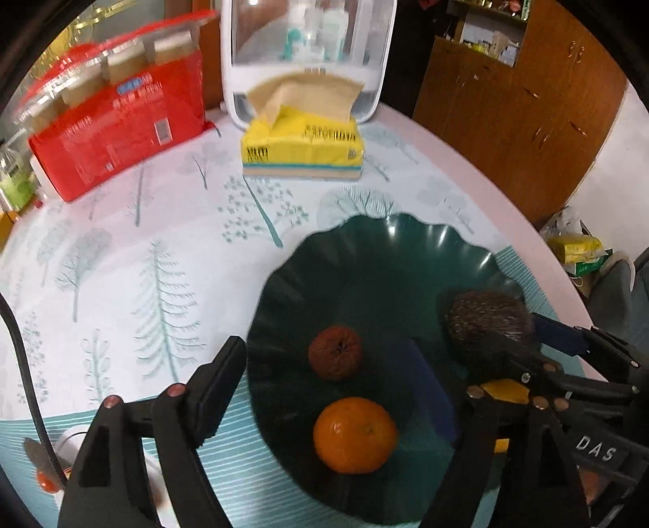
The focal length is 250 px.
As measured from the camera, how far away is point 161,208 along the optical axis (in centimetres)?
22.7

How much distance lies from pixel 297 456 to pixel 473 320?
134 mm

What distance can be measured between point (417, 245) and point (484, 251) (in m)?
0.070

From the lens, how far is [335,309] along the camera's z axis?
17.8 cm

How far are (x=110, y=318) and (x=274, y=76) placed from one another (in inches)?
13.25

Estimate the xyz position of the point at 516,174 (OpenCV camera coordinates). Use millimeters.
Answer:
(1188, -619, 1102)

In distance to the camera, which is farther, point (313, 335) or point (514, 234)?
point (514, 234)

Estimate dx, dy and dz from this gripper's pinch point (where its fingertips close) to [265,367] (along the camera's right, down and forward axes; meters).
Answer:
(-0.033, 0.019, 0.005)

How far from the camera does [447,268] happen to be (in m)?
0.205

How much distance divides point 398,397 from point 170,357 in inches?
6.38

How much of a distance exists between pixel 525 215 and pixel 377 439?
167.7cm

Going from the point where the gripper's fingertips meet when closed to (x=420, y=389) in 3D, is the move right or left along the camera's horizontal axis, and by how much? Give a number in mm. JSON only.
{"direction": "right", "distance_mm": 40}

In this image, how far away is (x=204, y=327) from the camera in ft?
0.544

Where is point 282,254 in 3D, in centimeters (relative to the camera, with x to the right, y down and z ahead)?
(-3.5, -1.7, 20.8)

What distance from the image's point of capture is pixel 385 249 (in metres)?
0.204

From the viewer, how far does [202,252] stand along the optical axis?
20.1cm

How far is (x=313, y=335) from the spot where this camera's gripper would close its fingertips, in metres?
0.033

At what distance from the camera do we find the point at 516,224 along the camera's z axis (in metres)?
0.282

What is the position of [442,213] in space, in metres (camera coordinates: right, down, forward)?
(0.140, -0.072, 0.263)

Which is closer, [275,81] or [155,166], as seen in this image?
[275,81]

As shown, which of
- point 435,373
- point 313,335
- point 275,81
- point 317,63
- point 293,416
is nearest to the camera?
point 435,373

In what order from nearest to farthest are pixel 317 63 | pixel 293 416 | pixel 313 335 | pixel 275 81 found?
pixel 293 416 < pixel 313 335 < pixel 275 81 < pixel 317 63

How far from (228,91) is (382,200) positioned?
266 millimetres

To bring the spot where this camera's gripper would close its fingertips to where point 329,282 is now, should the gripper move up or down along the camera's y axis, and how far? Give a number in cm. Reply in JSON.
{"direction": "up", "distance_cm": 3.0}

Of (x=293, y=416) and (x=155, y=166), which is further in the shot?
(x=155, y=166)

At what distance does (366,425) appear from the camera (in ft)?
0.355

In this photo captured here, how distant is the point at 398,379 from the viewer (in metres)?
0.153
